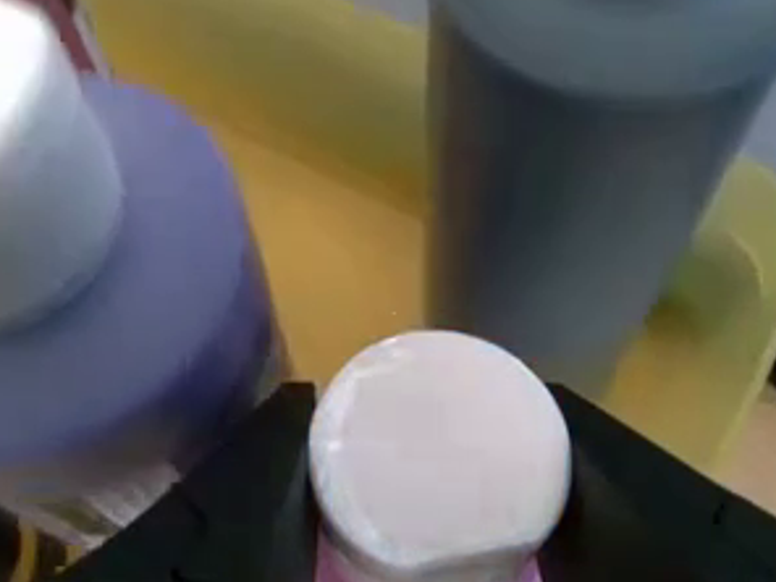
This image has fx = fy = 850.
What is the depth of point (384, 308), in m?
0.24
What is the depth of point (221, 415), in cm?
9.7
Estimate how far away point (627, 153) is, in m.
0.11
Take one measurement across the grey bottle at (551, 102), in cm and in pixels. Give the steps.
True size ≈ 4.4 cm
Endpoints: (428, 102), (761, 102)
Apparent size = 761 - 428 = 333 px
